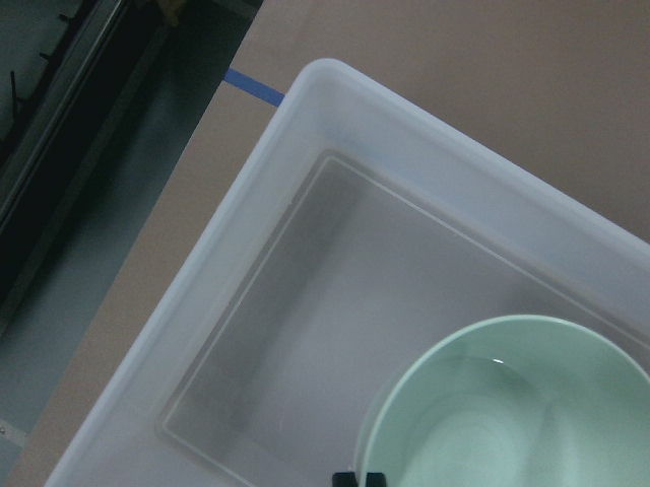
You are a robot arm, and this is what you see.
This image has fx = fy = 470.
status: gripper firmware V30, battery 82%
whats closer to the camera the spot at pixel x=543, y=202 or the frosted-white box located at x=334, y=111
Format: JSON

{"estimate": "spot at pixel x=543, y=202"}

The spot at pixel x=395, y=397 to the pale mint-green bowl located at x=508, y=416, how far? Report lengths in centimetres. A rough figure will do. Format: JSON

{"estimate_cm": 9}

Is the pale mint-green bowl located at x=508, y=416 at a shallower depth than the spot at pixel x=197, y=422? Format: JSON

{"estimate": true}

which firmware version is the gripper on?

V30

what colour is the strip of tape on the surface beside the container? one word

Blue

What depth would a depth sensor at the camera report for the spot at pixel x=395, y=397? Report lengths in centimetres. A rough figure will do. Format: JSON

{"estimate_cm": 18}

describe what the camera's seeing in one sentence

A pale green bowl sits in a translucent white plastic bin on a brown surface, with a darker area off to the left.

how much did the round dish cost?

Can't tell from the photo

